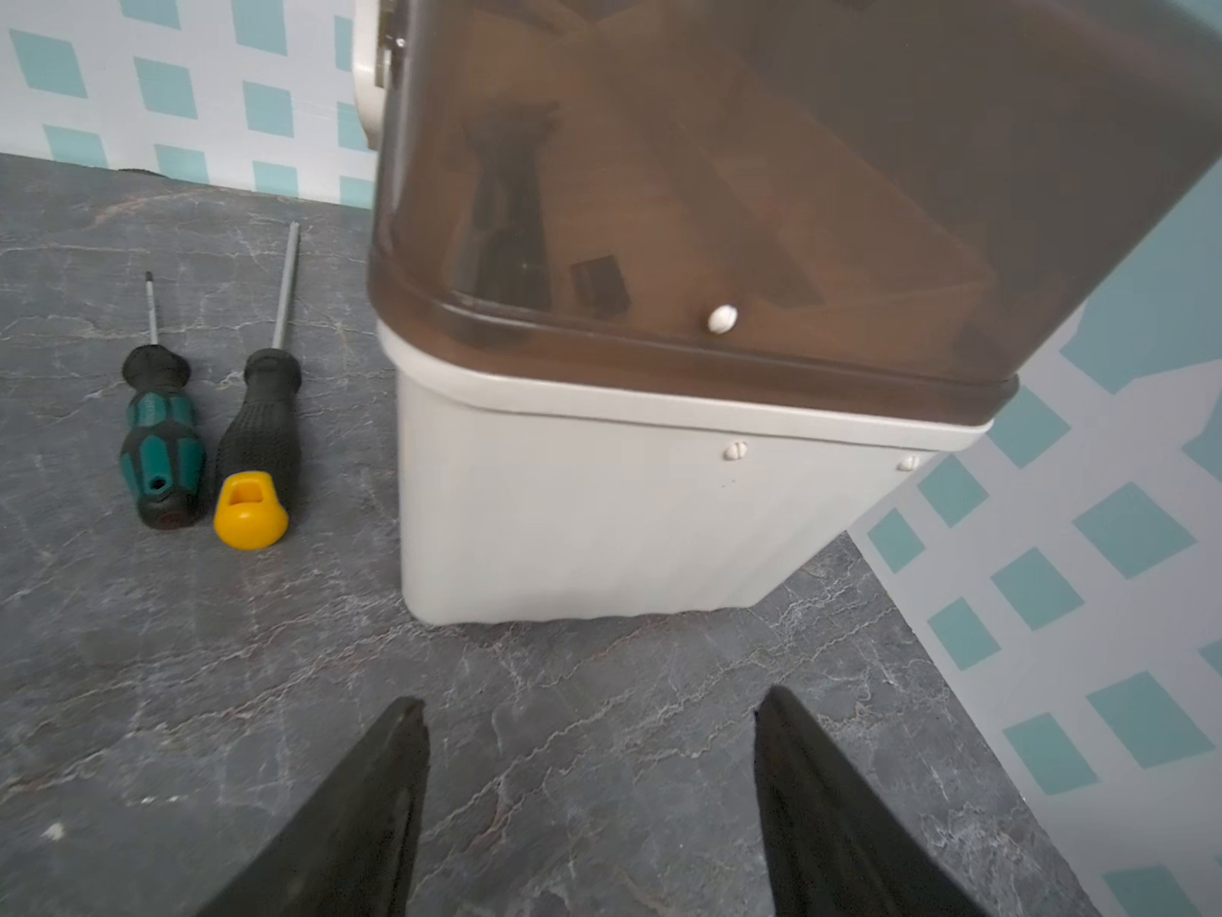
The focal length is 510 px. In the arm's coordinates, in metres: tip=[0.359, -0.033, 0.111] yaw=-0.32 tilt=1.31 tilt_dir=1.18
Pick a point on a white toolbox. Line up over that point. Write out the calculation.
White toolbox: pixel (615, 491)
Going straight down, the gripper lands at: (499, 867)
Error right in the image ≈ 0.010 m
Error up in the image ≈ 0.066 m
Image right, in the arm's axes = (cos(yaw), sin(yaw)) = (cos(-0.32), sin(-0.32)) = (0.949, -0.315)
Image up, in the arm's axes = (-sin(yaw), cos(yaw)) = (0.315, 0.949)
Move = error right × image right + error up × image up = 0.010 × (0.949, -0.315) + 0.066 × (0.315, 0.949) = (0.030, 0.059) m
New position = tip + move = (0.359, -0.033) + (0.030, 0.059) = (0.389, 0.026) m
Distance to move = √(0.030² + 0.059²) = 0.066 m
Lined up already (within 0.02 m)? 0.066 ≥ 0.02, so no
